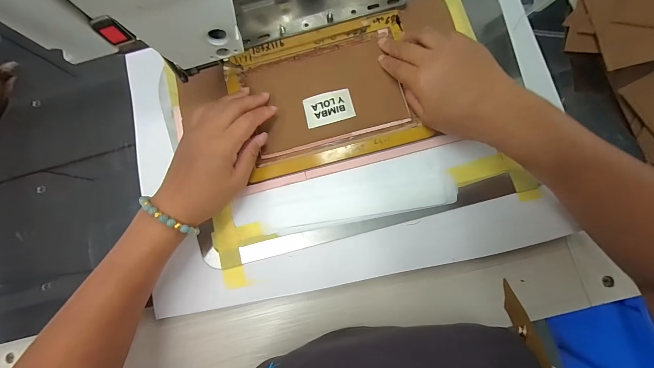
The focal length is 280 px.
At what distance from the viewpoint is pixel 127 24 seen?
0.687ft

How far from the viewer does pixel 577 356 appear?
1.489ft

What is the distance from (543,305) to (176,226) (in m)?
0.386

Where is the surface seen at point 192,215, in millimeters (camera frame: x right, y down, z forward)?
(-132, 31, 269)

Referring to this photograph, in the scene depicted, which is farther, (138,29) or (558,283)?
(558,283)

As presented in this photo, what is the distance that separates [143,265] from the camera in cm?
25.7

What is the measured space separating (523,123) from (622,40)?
0.192 meters

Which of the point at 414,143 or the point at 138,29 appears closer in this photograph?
the point at 138,29

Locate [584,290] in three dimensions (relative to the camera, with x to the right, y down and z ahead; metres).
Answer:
(0.279, 0.115, 0.298)

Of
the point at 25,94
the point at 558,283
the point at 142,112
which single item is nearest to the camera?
the point at 558,283

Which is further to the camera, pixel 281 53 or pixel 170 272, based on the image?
pixel 281 53

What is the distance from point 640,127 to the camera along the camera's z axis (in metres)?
0.304

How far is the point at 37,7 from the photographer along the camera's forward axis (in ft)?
0.600

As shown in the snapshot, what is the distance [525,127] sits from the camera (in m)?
0.236

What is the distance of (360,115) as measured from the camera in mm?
327

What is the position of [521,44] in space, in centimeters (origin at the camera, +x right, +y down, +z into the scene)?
(23.5, -16.9, 33.3)

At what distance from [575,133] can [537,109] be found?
3.4 centimetres

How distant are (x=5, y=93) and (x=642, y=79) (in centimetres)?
80.7

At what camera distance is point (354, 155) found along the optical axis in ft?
1.059

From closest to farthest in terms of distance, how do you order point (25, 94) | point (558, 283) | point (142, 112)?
point (558, 283)
point (142, 112)
point (25, 94)

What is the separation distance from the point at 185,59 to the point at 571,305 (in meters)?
0.468

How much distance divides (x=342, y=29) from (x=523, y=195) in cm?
28.7

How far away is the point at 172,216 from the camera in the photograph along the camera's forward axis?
260 millimetres
